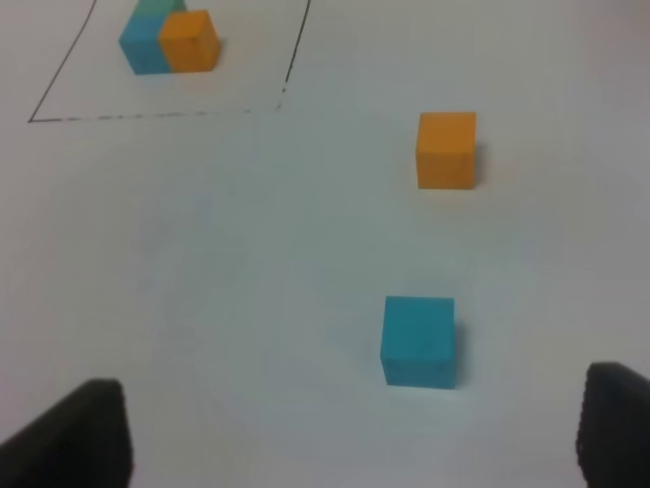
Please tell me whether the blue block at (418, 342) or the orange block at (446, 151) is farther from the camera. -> Looks like the orange block.
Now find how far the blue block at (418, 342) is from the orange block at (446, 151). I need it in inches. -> Somewhere around 5.9 inches.
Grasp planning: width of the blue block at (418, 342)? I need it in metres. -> About 0.042 metres across.
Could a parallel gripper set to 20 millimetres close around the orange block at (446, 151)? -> Nope.
